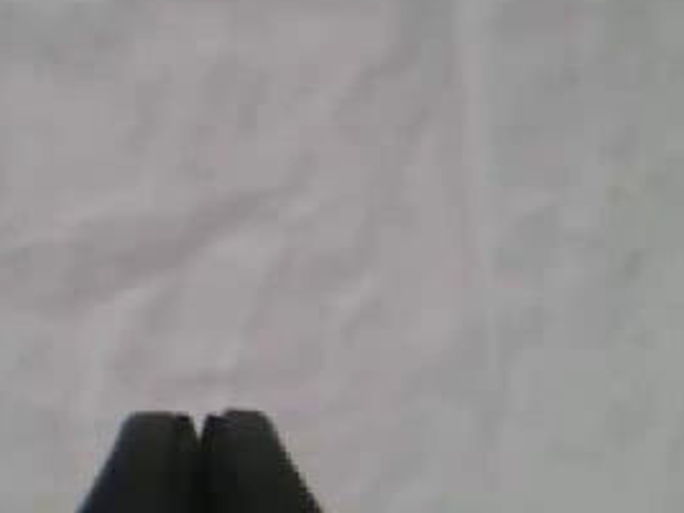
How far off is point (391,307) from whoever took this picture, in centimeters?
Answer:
27.6
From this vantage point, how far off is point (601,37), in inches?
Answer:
11.3
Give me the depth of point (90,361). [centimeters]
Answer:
25.1
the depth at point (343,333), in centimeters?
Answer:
27.2
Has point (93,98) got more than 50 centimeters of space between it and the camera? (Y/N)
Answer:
N
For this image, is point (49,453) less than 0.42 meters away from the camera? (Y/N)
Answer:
Y
